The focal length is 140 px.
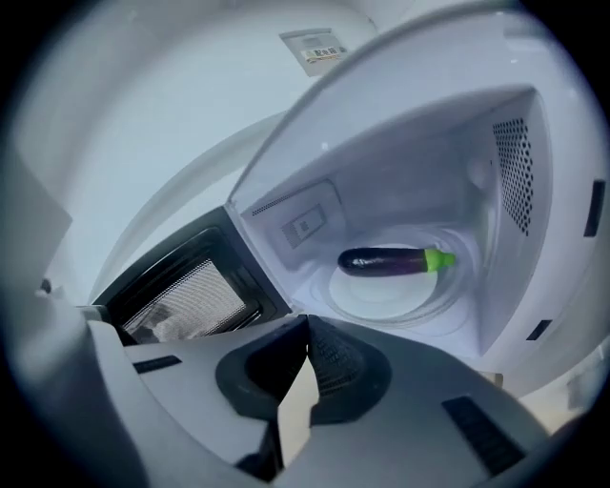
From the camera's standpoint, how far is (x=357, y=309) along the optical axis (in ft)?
0.59

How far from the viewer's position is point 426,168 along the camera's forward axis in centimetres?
21.4

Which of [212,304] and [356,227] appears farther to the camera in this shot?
[356,227]

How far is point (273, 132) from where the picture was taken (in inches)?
3.02

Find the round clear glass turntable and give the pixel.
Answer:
(373, 303)

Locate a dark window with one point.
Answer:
(181, 297)

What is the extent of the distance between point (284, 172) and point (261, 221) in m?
0.15

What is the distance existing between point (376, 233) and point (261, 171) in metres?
0.31

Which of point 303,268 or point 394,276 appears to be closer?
point 394,276

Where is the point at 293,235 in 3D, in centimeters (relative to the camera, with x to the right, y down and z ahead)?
(-3.0, -2.0, 29.8)

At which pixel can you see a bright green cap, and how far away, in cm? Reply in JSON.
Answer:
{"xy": [436, 260], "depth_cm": 16.1}

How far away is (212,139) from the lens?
0.67 meters

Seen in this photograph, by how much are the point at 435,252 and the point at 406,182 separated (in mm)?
172

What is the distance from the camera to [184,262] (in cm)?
18.1

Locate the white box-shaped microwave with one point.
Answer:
(448,143)

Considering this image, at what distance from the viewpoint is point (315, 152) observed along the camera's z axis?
0.07 metres

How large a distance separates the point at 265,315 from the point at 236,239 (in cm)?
15.4

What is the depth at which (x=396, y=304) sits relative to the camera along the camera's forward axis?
15.7 cm

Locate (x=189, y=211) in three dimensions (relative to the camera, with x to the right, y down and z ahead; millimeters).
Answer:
(-906, -264, 902)

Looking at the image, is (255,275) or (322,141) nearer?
(322,141)

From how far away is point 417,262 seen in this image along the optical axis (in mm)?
172
